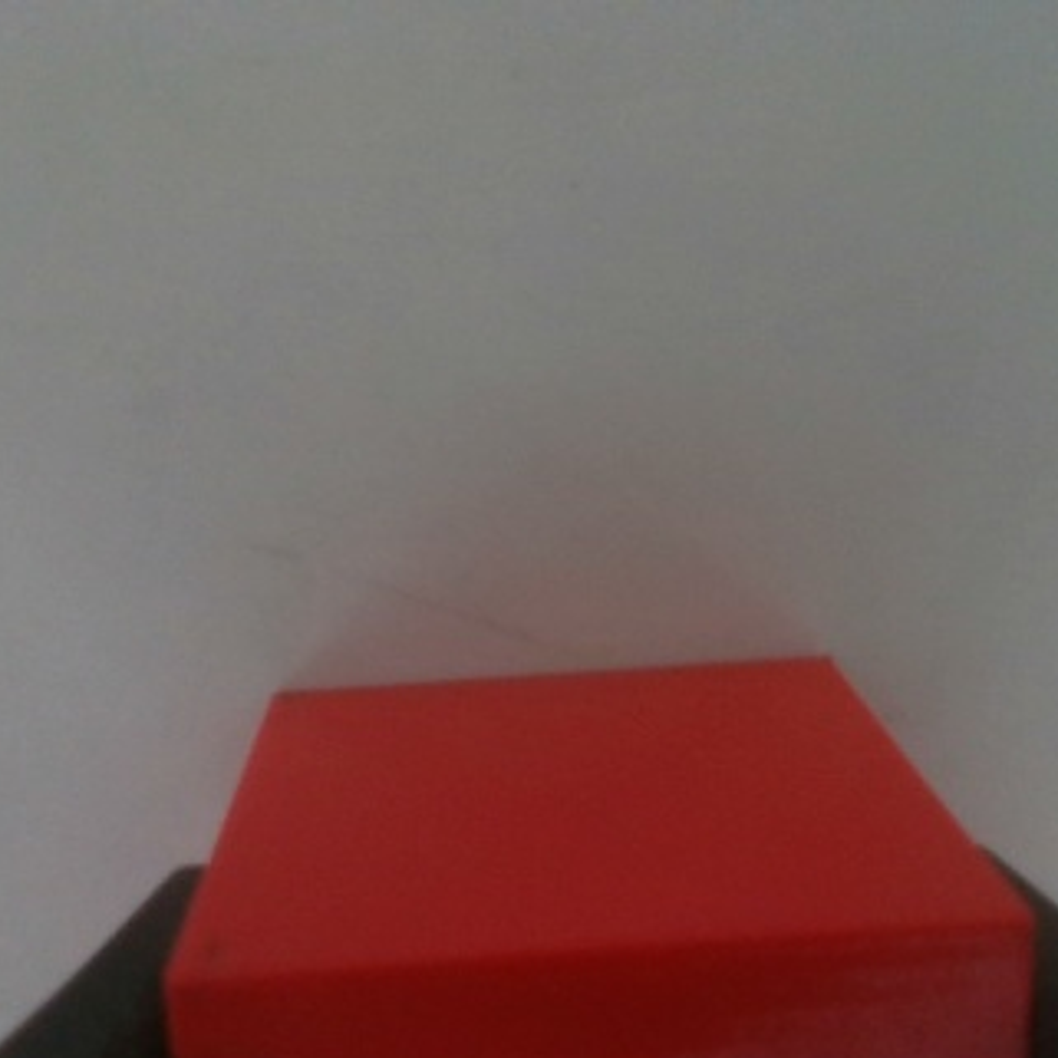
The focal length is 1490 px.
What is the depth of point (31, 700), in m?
0.13
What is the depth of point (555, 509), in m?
0.14
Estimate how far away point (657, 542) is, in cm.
13.8
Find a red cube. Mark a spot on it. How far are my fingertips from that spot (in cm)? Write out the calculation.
Where the fingertips would meet: at (603, 983), depth ≈ 11.9 cm
Red cube: at (608, 934), depth ≈ 9.0 cm
Ahead = object depth − fingertip depth = 9.0 − 11.9 = -2.9 cm
Right of the fingertips ≈ -0.1 cm
Down from the fingertips ≈ -1.0 cm
Total distance = √(ahead² + right² + down²) = √((-2.9)² + (-0.1)² + (-1.0)²) = 3.1 cm
